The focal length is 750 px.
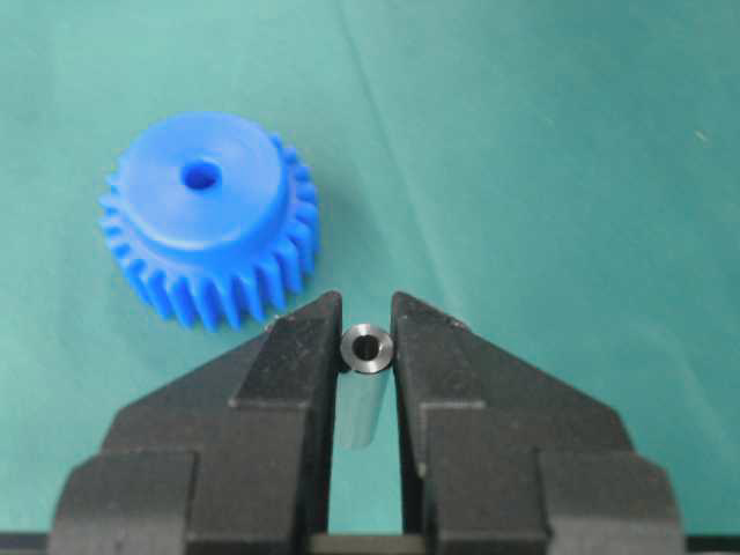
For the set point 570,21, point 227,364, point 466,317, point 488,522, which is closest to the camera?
point 488,522

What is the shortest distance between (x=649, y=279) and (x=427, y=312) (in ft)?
0.65

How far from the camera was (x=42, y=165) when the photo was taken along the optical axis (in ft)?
1.07

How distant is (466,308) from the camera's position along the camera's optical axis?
0.968 ft

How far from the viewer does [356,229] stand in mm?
312

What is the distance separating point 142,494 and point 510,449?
40mm

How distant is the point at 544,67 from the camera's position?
0.36 m

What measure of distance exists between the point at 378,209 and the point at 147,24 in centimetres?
15.8

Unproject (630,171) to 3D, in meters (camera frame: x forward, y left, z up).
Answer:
(0.330, -0.116, 0.051)

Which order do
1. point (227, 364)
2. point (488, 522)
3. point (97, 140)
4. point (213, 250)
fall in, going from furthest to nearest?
point (97, 140)
point (213, 250)
point (227, 364)
point (488, 522)

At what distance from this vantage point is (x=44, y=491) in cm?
25.7

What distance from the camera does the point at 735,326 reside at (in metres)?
0.29

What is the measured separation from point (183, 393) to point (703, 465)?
0.741 feet

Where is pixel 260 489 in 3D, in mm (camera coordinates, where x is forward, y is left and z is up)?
(81, 11, -22)

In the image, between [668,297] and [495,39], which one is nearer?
[668,297]

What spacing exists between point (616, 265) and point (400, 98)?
0.12 metres

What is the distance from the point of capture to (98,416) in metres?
0.27

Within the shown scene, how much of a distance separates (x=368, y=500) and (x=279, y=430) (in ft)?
0.58

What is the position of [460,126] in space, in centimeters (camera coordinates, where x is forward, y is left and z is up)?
(34.1, -4.3, 7.4)

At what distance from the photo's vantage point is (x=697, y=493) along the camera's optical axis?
0.26 metres

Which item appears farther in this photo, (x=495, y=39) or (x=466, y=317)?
(x=495, y=39)

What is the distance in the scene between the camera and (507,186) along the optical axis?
1.066 feet

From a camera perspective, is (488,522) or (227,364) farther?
(227,364)
